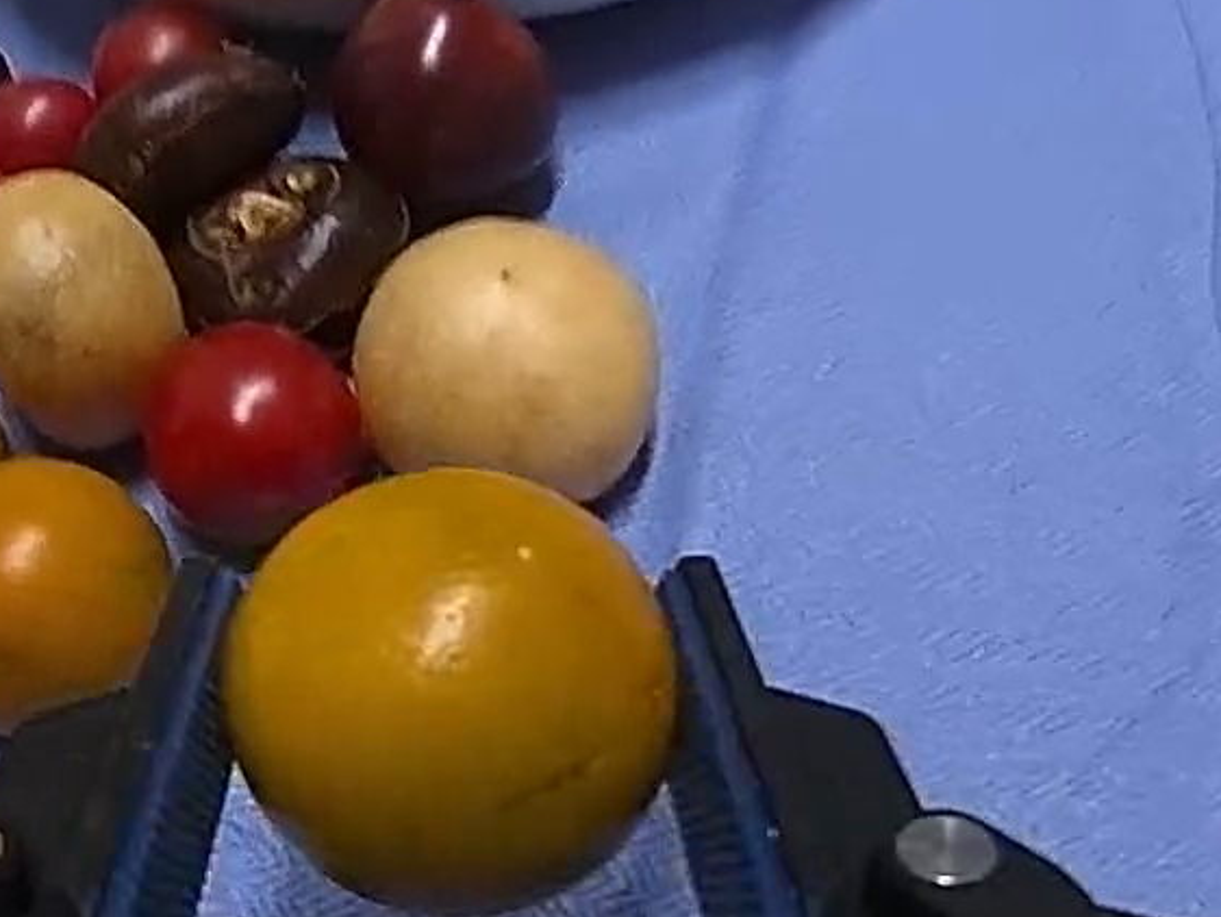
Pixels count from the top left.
Prompt: How wide must the gripper open to fit around the plain orange-yellow fruit?
Response: about 35 mm

Prompt: Camera distance of the plain orange-yellow fruit?
Response: about 95 mm

